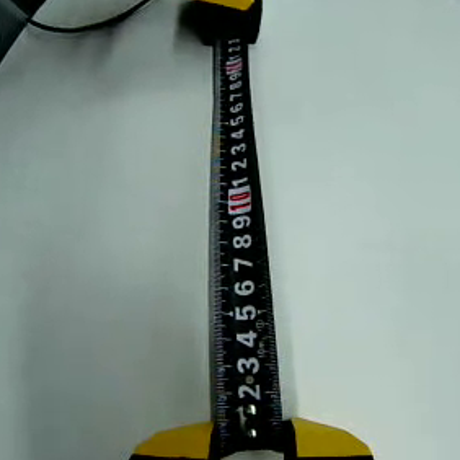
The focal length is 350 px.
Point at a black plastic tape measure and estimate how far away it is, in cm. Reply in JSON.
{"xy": [243, 358], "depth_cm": 11.7}
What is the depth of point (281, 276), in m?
0.152
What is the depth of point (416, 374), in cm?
13.5
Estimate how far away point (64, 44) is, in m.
0.225
